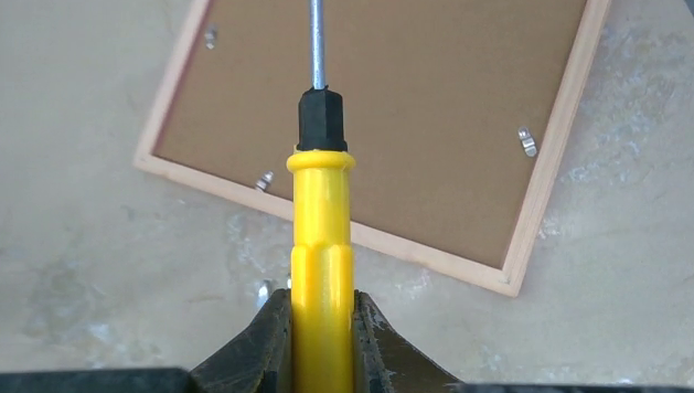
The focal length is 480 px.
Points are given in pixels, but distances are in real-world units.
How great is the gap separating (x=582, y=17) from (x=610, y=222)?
149mm

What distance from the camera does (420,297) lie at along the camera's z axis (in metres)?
0.357

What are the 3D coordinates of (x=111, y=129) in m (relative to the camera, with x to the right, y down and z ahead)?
(-0.226, -0.064, 0.455)

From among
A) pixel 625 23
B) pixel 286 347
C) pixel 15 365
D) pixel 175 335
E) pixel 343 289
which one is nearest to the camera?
pixel 286 347

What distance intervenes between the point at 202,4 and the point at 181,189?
0.563 ft

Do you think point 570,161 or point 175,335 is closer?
point 570,161

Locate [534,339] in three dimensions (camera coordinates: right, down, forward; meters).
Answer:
(0.131, 0.100, 0.333)

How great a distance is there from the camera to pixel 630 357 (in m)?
0.317

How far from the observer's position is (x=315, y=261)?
0.405 ft

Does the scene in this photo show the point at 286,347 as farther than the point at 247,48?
No

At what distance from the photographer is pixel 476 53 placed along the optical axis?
0.372 metres

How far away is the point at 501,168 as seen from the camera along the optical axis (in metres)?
0.351

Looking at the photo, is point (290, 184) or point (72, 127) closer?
point (290, 184)

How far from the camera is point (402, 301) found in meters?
0.359

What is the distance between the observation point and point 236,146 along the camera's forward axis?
16.10 inches

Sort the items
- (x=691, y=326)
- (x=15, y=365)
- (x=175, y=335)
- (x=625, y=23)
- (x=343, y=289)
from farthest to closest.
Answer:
(x=15, y=365), (x=175, y=335), (x=625, y=23), (x=691, y=326), (x=343, y=289)

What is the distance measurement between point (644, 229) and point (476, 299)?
0.123m

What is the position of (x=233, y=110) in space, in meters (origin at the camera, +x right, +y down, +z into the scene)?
(-0.099, -0.074, 0.416)

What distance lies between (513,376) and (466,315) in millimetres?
52

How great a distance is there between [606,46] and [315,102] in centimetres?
31.5

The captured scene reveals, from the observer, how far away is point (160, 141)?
43.2cm

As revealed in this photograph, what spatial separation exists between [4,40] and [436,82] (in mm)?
472

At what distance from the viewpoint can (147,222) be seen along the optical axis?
1.398ft
